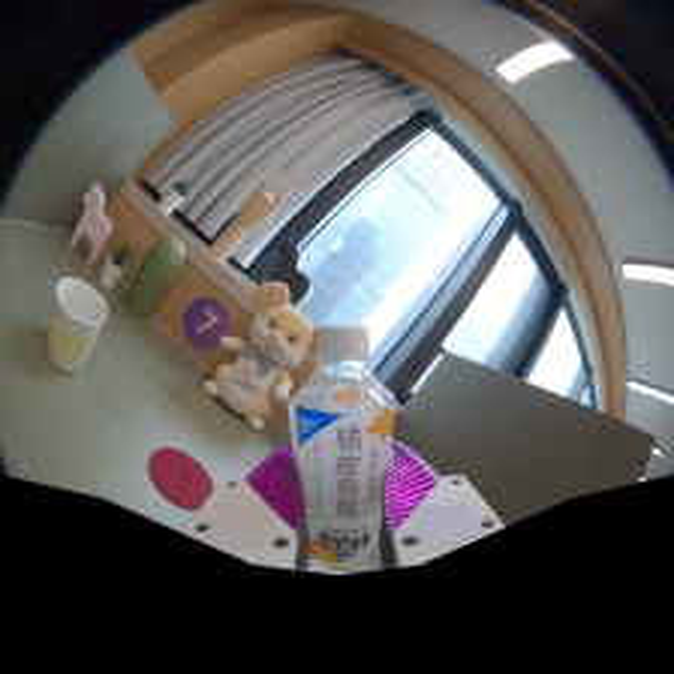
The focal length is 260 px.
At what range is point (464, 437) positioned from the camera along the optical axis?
406mm

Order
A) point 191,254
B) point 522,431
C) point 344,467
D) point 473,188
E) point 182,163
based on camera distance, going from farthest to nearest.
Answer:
point 473,188 > point 182,163 > point 191,254 > point 522,431 > point 344,467

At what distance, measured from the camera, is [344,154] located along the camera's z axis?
88.0 centimetres

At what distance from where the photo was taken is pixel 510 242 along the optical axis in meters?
1.299

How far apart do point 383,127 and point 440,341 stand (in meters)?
1.076

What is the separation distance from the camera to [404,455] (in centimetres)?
11.7

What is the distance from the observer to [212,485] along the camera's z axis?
262mm

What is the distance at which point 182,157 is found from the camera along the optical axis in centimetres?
64.8

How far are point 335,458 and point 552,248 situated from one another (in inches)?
76.37

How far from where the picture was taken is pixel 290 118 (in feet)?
2.454

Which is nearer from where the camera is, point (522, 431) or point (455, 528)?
point (455, 528)

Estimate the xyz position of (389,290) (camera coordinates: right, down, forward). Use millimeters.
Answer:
(259, -229, 1288)

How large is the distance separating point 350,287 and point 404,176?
2.259 ft

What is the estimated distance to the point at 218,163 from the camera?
708 mm

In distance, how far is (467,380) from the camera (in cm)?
49.6

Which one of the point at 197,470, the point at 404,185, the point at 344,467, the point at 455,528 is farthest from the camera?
the point at 404,185

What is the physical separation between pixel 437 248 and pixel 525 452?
4.056 ft

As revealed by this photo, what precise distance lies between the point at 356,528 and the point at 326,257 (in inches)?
46.62

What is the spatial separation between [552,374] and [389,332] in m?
1.324

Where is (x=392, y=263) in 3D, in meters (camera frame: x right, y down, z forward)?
(0.273, -0.363, 1.262)

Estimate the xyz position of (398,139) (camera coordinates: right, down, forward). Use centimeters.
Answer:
(31.0, -99.9, 103.4)

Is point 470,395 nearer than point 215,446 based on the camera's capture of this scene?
No
